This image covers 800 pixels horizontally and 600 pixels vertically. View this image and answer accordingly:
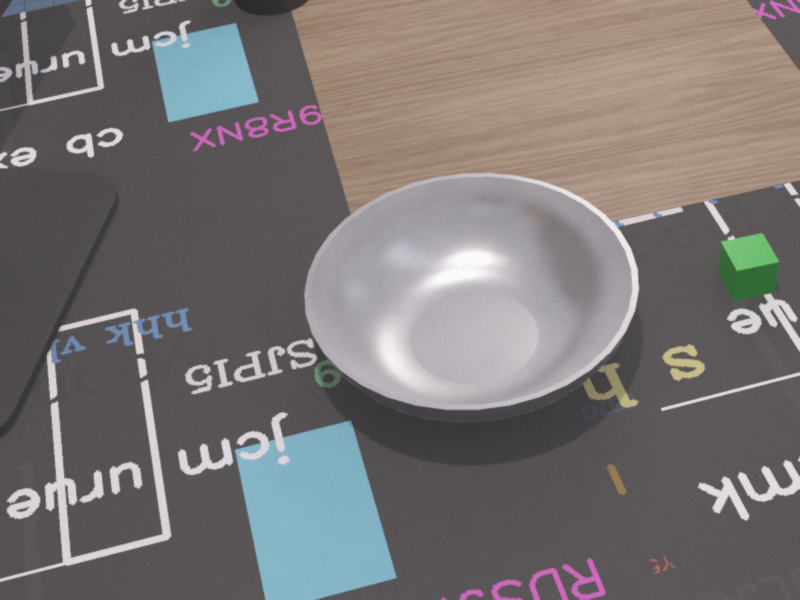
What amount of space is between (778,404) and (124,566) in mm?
335

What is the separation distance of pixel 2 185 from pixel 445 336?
31.5 centimetres

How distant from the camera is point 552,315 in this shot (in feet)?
2.38

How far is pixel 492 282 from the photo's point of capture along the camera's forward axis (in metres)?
0.75

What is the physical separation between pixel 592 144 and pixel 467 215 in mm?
120

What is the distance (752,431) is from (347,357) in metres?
0.21

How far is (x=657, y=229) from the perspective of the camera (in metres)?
0.77

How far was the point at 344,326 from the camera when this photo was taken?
71.4 centimetres

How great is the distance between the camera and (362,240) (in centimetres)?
74.1

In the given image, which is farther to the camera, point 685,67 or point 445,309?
point 685,67

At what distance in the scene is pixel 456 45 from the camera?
91.8 centimetres

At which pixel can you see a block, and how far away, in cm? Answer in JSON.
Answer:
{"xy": [748, 267], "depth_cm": 71.0}

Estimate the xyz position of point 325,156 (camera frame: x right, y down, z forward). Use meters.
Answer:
(-0.047, -0.091, 0.847)

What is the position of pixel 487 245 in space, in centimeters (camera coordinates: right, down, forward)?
(5.0, -3.1, 75.6)

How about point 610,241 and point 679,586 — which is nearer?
point 679,586

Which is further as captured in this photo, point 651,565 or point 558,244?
point 558,244

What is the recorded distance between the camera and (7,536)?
661 millimetres

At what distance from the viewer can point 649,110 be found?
2.783ft
